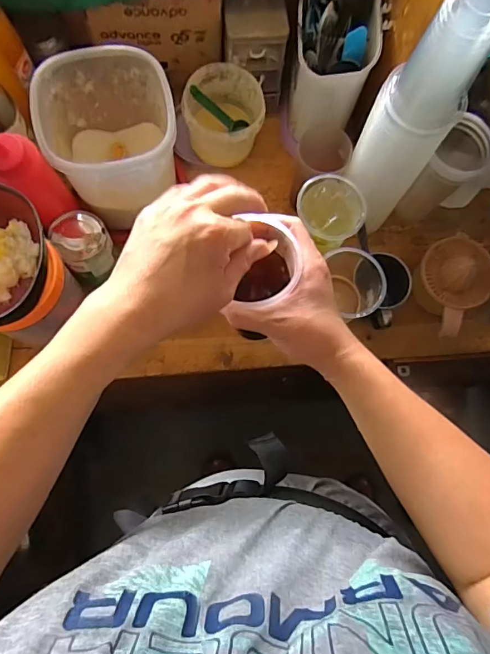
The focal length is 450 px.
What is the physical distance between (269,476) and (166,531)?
10.7 centimetres

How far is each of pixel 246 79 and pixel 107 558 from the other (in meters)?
0.676

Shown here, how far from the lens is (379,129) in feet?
1.813

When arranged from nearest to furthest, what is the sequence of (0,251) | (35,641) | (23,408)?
(35,641) → (23,408) → (0,251)

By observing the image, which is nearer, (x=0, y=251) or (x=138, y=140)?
(x=0, y=251)

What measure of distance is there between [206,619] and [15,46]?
29.10 inches

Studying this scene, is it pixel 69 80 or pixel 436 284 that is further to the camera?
pixel 436 284

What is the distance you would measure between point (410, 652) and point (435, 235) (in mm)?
689

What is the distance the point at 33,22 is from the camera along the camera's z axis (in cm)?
70.7

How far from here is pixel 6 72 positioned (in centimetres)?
61.4

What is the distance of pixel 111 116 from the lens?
2.229 ft

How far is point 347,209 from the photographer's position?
0.616m

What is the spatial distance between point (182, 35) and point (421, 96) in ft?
1.278

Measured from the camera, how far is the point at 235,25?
2.181 feet

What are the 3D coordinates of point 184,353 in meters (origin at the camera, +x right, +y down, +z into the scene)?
(-0.093, 0.041, 0.684)

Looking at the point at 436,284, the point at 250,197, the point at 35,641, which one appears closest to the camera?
the point at 35,641

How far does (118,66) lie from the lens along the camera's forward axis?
614 millimetres

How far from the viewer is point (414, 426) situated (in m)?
0.361

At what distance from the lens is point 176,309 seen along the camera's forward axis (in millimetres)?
317

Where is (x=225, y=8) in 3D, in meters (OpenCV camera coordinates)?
(-0.027, -0.446, 0.663)

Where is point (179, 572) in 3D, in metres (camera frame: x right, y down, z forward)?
(-0.041, 0.153, 0.271)

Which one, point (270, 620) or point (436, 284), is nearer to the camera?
point (270, 620)

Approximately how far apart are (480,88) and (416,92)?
9.43 inches
